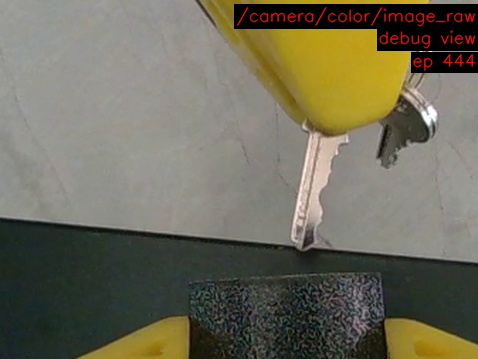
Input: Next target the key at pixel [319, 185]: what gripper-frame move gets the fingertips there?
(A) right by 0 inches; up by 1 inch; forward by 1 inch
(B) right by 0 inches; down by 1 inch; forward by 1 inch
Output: (A)
